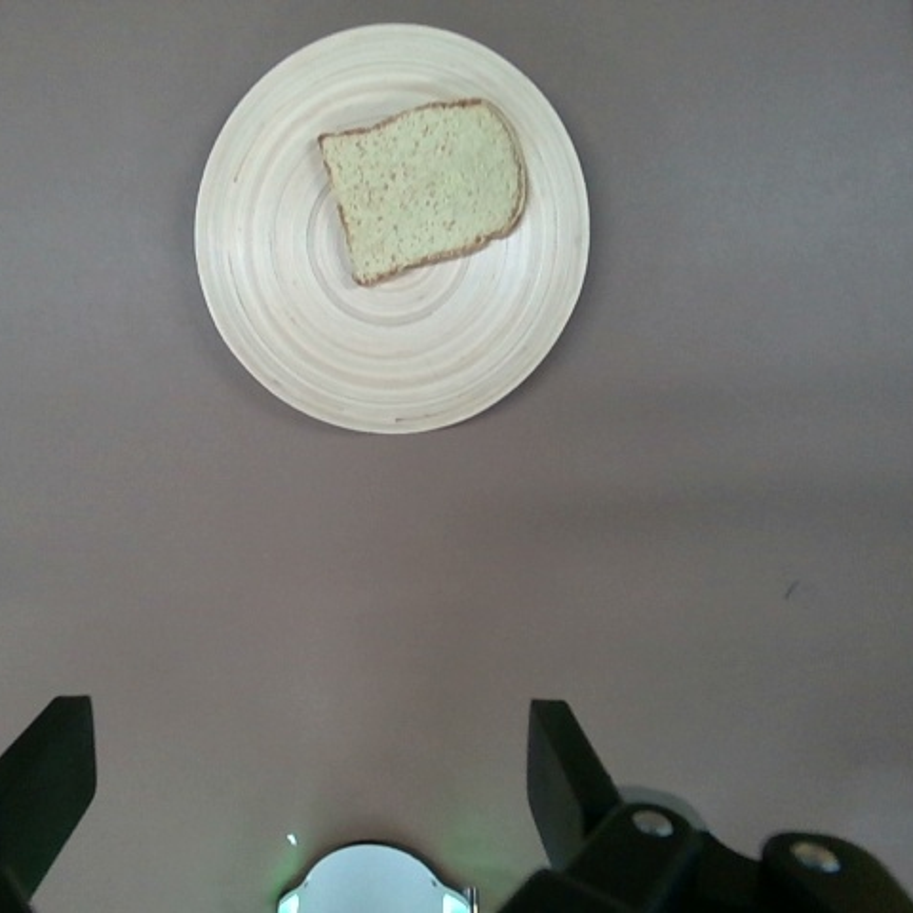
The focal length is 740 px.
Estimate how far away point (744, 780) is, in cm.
68.1
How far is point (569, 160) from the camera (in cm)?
54.9
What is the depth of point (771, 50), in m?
0.553
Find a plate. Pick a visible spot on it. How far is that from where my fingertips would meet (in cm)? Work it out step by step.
Where the fingertips would meet: at (311, 743), depth ≈ 16.4 cm
Plate: at (413, 352), depth ≈ 60.5 cm
Ahead = object depth - fingertip depth = 60.5 - 16.4 = 44.1 cm
Right of the fingertips ≈ 5.6 cm
Down from the fingertips ≈ -15.4 cm
Distance = √(ahead² + right² + down²) = √(44.1² + 5.6² + (-15.4)²) = 47.0 cm
